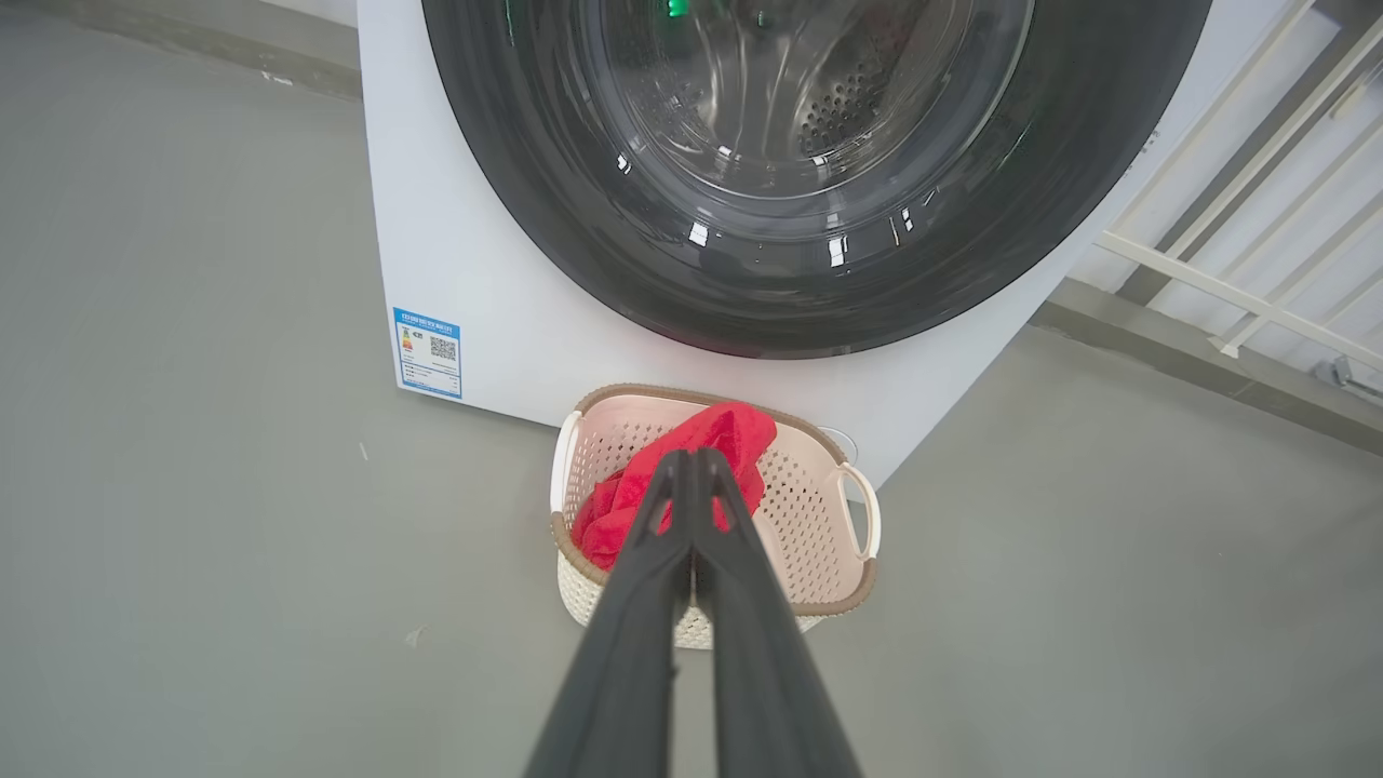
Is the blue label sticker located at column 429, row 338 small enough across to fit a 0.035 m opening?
nope
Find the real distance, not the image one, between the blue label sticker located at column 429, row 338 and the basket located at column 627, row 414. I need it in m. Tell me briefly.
My estimate is 0.231 m.
